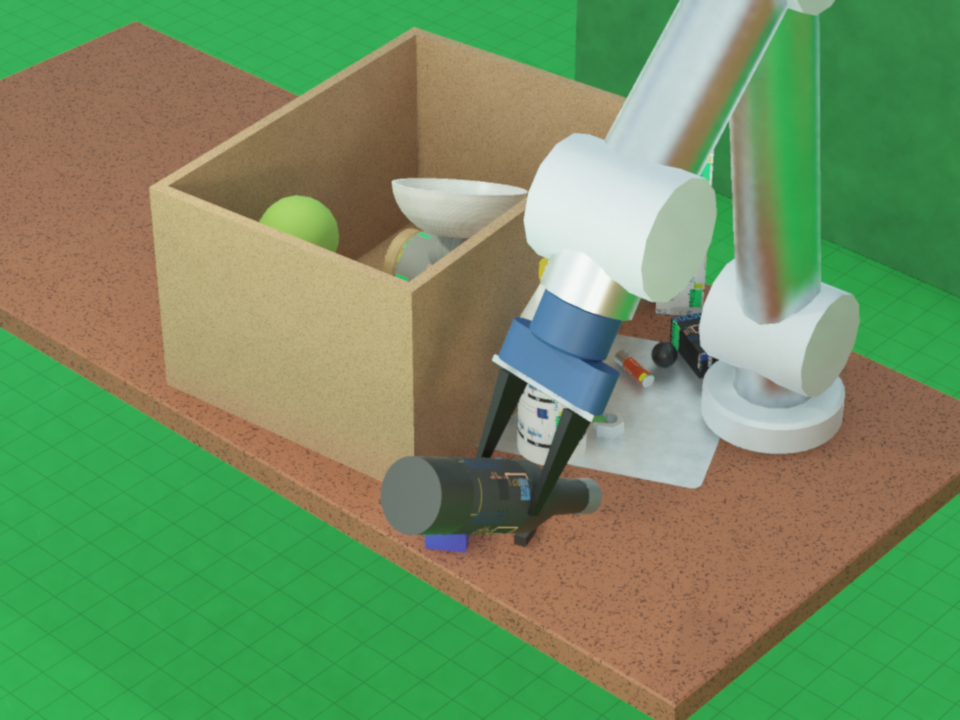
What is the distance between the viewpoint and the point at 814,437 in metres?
2.163

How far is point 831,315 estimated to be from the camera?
6.924ft

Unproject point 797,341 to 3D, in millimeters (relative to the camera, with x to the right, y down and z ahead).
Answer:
(284, -17, 2096)

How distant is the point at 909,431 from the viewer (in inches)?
86.58

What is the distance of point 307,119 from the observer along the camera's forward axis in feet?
7.487

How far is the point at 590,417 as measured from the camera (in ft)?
5.917

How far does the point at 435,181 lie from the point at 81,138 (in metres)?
0.557

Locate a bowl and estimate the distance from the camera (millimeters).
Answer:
(454,207), 2174 millimeters

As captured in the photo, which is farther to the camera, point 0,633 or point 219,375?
point 0,633

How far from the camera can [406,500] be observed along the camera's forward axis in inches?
69.85

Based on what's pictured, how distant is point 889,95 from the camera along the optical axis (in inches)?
136.78

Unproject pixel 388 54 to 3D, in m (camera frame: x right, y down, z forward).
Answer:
(-0.092, -0.308, 2.359)

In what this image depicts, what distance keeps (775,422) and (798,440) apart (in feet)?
0.094

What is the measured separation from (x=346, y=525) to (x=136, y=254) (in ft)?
1.622

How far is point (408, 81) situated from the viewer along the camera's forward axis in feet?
7.894

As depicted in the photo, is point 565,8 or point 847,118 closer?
point 847,118

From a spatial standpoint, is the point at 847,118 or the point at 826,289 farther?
the point at 847,118

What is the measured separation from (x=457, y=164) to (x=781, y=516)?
0.570m

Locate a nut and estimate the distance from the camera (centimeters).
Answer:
(610, 425), 218.2 centimeters
